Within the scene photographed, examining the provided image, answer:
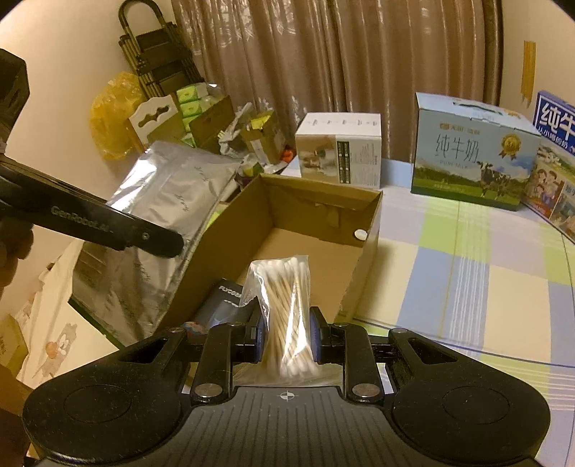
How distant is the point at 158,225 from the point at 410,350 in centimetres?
17.2

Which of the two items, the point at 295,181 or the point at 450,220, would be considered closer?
the point at 295,181

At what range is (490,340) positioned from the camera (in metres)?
0.297

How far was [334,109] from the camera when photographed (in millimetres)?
1350

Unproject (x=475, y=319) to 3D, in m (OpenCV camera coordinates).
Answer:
(0.287, 0.108, 0.327)

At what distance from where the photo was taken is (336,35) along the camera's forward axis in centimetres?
100.7

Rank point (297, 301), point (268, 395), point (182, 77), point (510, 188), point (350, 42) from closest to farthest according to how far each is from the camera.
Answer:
point (268, 395)
point (297, 301)
point (510, 188)
point (350, 42)
point (182, 77)

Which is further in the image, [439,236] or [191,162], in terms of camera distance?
[439,236]

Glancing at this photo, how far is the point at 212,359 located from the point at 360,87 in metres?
1.504

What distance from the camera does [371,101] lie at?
1.263 metres

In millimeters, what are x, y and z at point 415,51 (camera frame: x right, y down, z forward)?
(634, -982, 951)

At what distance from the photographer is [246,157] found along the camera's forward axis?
3.577ft

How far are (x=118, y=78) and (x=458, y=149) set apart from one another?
1574mm

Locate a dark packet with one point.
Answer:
[225,305]

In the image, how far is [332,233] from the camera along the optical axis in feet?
1.519

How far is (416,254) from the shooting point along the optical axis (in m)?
0.431

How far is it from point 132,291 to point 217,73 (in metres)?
1.808

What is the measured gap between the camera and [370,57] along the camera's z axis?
3.518 feet
